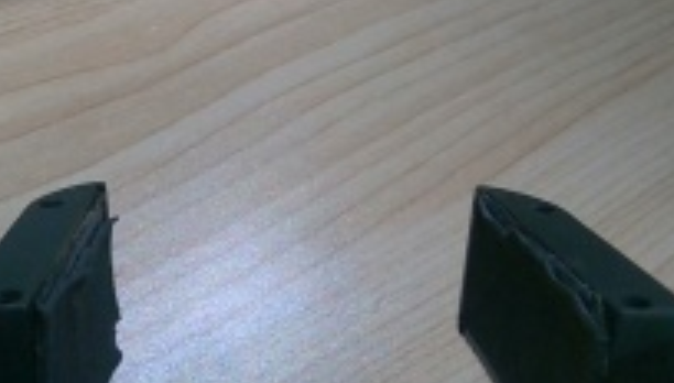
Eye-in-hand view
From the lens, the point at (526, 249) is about 9.3cm away.
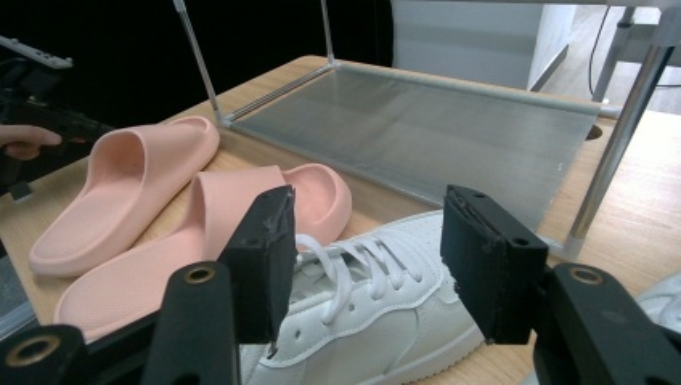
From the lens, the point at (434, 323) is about 19.4cm away.
